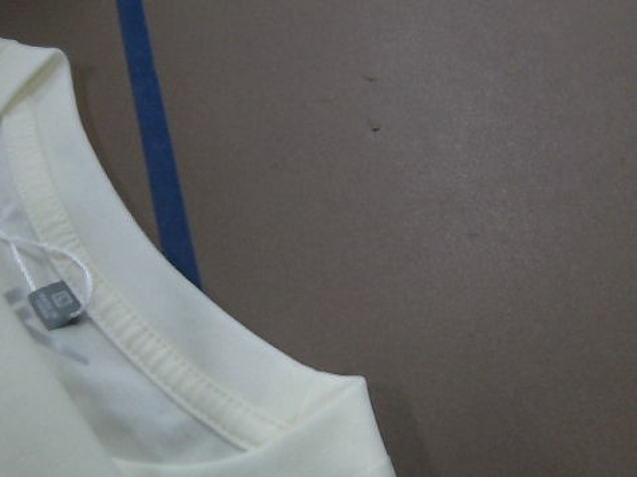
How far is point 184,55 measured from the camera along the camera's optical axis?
239 mm

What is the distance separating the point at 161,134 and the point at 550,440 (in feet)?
0.534

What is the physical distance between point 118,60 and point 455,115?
129 millimetres

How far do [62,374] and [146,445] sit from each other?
0.036 metres

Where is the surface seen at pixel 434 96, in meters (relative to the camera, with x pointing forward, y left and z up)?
(0.217, -0.041, 0.050)

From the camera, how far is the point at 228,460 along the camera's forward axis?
17.0 centimetres

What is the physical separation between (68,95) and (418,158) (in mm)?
131

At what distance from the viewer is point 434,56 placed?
0.737 feet

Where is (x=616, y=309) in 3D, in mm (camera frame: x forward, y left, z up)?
(178, -88, -21)

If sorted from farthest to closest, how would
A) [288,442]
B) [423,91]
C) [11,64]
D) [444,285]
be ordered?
1. [11,64]
2. [423,91]
3. [444,285]
4. [288,442]

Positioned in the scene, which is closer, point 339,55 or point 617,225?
point 617,225

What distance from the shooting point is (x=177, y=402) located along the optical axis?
0.183 meters

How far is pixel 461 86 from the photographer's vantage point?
0.218m

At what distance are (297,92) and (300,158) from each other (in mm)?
27

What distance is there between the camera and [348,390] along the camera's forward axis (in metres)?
0.169

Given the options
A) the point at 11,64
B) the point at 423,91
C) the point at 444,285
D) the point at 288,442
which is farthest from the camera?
the point at 11,64

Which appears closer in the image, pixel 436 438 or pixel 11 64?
pixel 436 438

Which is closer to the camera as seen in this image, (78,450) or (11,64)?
(78,450)

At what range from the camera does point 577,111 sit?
0.208 metres

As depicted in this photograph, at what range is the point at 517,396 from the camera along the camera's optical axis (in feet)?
0.563

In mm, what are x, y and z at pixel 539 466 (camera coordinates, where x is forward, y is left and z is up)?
(163, -60, -62)

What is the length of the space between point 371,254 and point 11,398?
11.2 centimetres

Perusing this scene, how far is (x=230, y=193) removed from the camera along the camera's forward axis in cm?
21.1
